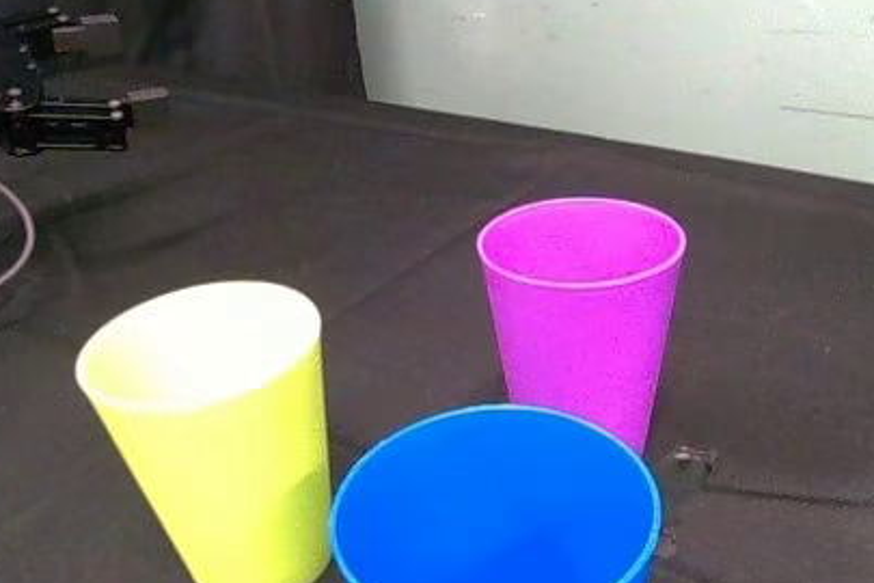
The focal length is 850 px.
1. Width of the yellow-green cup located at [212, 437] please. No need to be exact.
54 mm.
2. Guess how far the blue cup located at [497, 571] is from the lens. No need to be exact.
215 mm.
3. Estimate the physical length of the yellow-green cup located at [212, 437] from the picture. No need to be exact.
94 mm.
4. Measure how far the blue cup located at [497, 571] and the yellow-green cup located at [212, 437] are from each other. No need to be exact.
78 mm.
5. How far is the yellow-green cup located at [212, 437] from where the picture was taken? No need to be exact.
205 mm.
